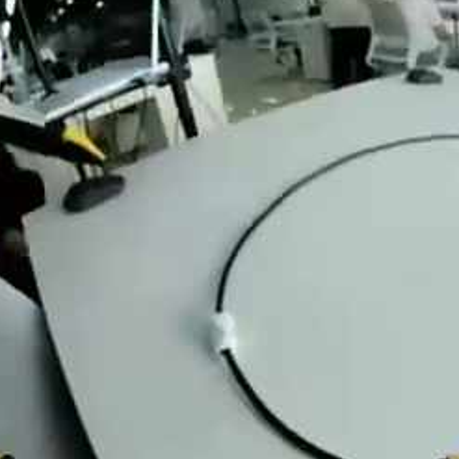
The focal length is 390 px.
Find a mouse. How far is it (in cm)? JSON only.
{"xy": [95, 190], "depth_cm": 54.9}
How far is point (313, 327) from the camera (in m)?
0.288
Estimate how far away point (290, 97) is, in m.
3.514
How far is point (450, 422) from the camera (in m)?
0.196
